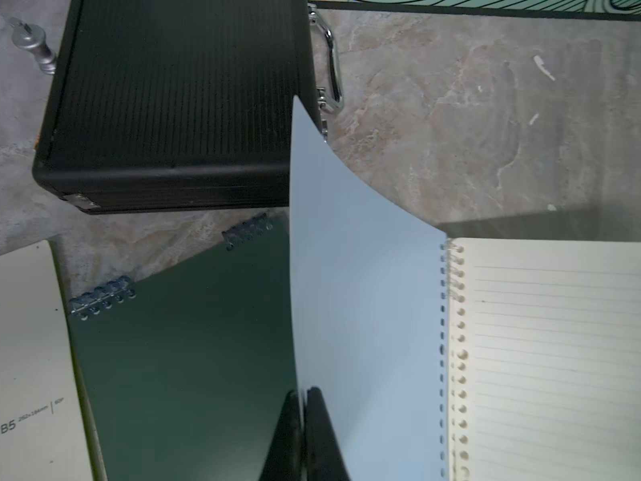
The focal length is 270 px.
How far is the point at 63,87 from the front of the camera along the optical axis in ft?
0.644

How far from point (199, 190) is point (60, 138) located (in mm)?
102

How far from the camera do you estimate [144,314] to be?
20.9 cm

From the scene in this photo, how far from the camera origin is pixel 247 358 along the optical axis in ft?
0.685

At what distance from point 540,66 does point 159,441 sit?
53.0 centimetres

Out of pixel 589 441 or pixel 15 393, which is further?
pixel 589 441

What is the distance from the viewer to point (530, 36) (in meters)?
0.360

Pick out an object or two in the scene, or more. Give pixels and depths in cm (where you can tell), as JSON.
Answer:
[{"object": "dark green notebook", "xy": [181, 354], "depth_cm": 20.4}, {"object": "black case", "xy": [173, 104], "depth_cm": 19.9}, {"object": "blue cover", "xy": [361, 300]}]

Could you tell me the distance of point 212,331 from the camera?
0.692 feet

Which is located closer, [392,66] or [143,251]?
[143,251]

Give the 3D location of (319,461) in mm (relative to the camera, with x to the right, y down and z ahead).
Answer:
(0, 49, 63)

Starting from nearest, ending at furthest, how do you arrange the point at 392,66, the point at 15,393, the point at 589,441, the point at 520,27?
the point at 15,393, the point at 589,441, the point at 392,66, the point at 520,27

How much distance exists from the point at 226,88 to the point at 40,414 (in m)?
0.266

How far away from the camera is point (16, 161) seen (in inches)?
9.29

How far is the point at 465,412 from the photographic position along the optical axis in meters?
0.214

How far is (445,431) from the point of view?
21.0cm

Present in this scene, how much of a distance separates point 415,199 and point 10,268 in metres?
0.361

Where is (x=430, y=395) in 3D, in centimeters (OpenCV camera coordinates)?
(8.5, 11.3, 21.3)
